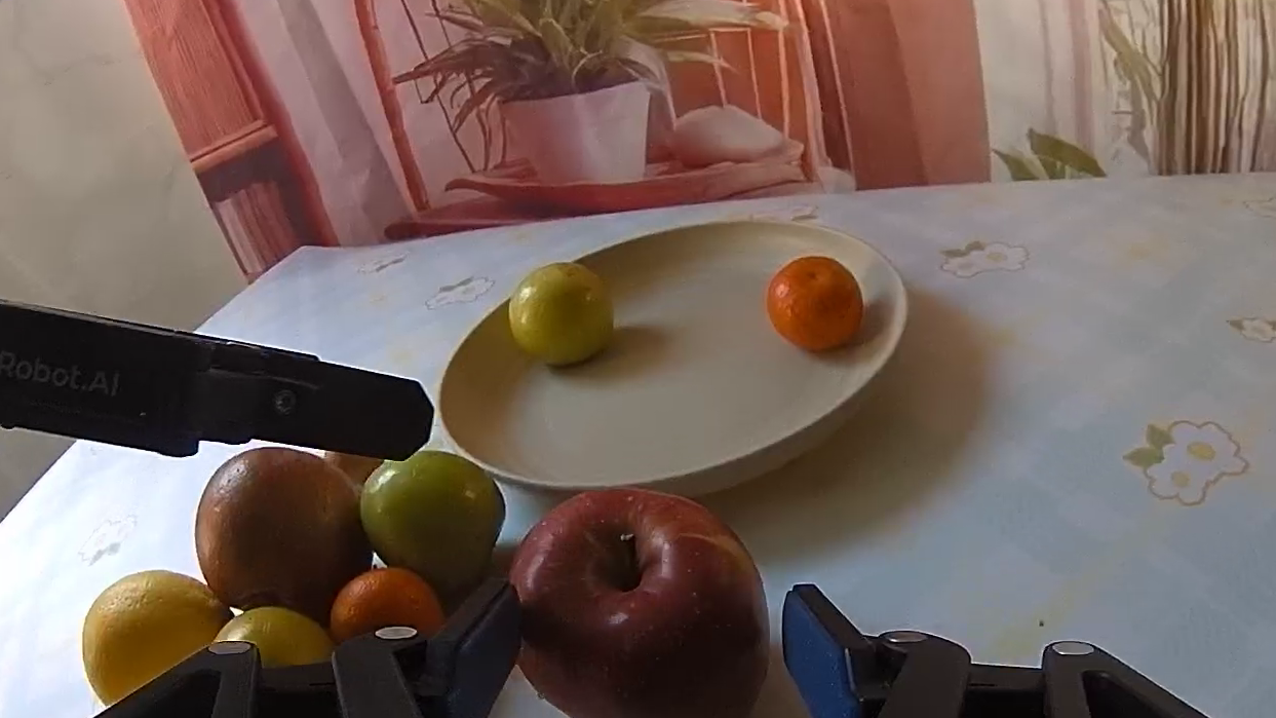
Operator: If they were exactly equal in size, which would fill less of the frame: the apple at (645,609) or the small orange at (816,303)?
Robot: the small orange
Operator: Does the apple at (645,609) fail to be farther from the lens than the yellow-green fruit at (149,624)?
Robot: yes
Operator: Would shifting the apple at (645,609) to the right, in the camera's view, reduce its clearance from the yellow-green fruit at (149,624)?
Robot: no
Operator: Scanning the photo from its right edge to its left, does the centre come before or after the yellow-green fruit at (149,624)?
Robot: before
